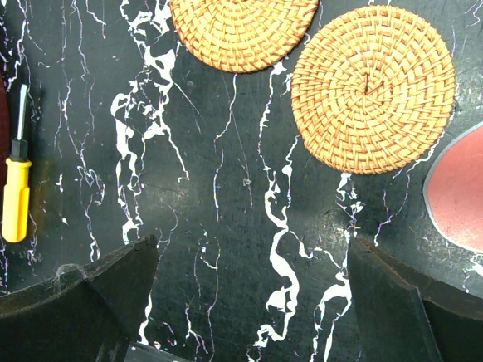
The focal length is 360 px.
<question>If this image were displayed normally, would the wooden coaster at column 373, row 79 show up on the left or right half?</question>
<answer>right</answer>
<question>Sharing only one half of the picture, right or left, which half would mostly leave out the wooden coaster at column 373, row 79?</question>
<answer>left</answer>
